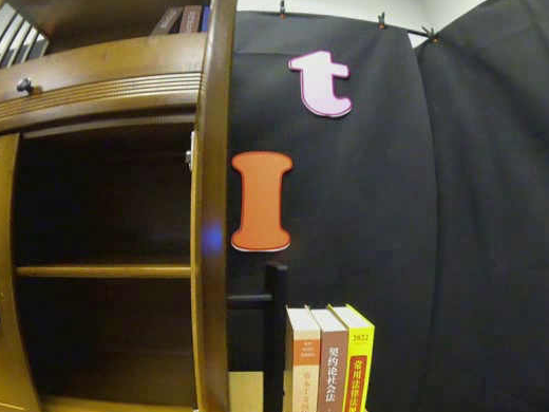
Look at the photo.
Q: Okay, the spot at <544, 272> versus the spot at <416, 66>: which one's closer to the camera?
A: the spot at <544, 272>
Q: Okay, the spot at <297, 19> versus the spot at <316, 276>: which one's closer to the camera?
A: the spot at <316, 276>
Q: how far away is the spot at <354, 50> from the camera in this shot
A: 45.3 inches
